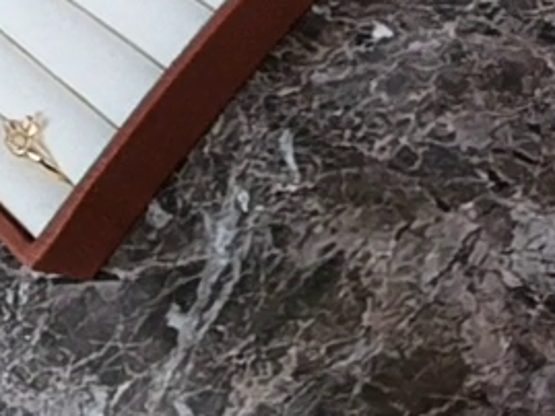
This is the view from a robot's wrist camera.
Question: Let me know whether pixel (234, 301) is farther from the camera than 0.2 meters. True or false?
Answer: False.

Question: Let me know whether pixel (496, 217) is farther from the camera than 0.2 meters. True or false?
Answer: False.

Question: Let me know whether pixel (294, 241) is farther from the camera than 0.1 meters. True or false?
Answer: True.

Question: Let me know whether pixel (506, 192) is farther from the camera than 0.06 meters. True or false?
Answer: True.

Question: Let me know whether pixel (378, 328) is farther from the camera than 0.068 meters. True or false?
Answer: True.

